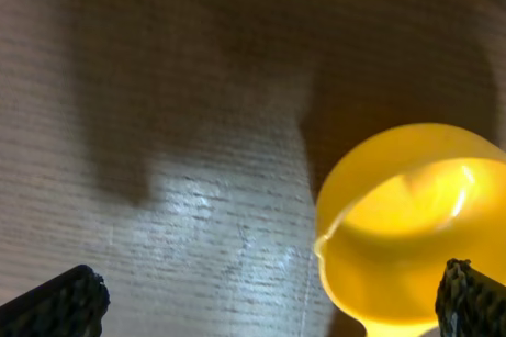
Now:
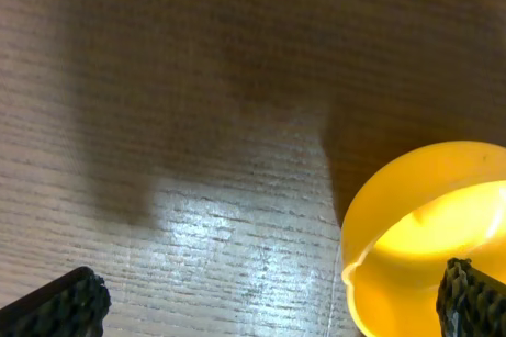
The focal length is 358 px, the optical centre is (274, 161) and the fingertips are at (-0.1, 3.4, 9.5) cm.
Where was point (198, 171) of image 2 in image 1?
[178, 152]
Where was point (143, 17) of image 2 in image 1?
out of view
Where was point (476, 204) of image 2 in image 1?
[441, 184]
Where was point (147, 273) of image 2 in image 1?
[130, 251]
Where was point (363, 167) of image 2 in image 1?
[336, 149]
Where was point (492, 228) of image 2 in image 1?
[457, 207]
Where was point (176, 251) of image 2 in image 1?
[158, 229]
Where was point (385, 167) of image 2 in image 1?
[356, 148]
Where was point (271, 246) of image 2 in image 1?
[250, 224]
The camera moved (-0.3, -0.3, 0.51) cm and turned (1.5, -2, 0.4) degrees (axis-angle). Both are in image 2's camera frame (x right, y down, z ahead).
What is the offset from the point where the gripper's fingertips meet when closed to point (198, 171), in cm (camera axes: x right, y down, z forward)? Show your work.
Same point in image 1: (178, 152)
Lens distortion: small
Without the rotation = (178, 152) rotated by (-1.5, 2, -0.4) degrees = (191, 162)
Shift in y = 162 - 171 = -9 px, too small to triangulate
Depth ≈ 11.2 cm
Right of the camera = (x - centre x) * depth / focal length = (198 - 274) * 11.2 / 358 = -2.4 cm
Down from the camera = (y - centre y) * depth / focal length = (171 - 161) * 11.2 / 358 = 0.3 cm
From the fingertips = (right, down, depth) - fingertips = (-2.4, 0.3, 11.2) - (-0.1, 3.4, 9.5) = (-2.3, -3.1, 1.7) cm
Between the fingers? no
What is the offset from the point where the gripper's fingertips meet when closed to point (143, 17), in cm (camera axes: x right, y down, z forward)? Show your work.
Same point in image 1: out of view, so can't triangulate
Depth ≈ 9.6 cm
Right of the camera = (x - centre x) * depth / focal length = (143 - 274) * 9.6 / 358 = -3.5 cm
Down from the camera = (y - centre y) * depth / focal length = (17 - 161) * 9.6 / 358 = -3.9 cm
From the fingertips = (right, down, depth) - fingertips = (-3.5, -3.9, 9.6) - (-0.1, 3.4, 9.5) = (-3.4, -7.3, 0.1) cm
Between the fingers? no
